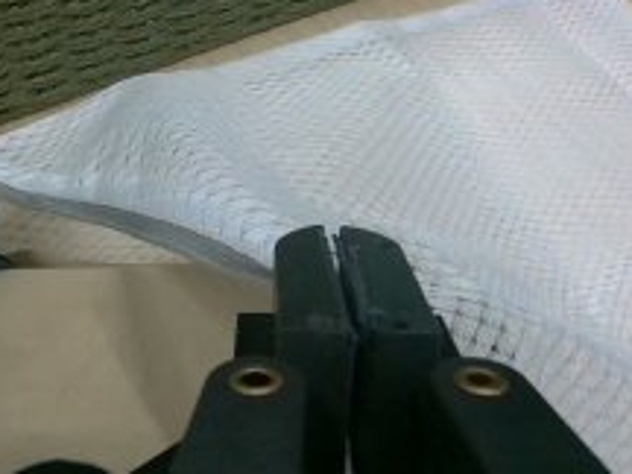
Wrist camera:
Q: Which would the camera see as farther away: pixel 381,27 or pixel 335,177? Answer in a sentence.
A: Pixel 381,27, it's more distant.
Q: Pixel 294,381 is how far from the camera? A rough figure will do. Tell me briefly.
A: Maybe 3 inches.
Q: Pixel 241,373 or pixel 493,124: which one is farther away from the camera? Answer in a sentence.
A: That's pixel 493,124.
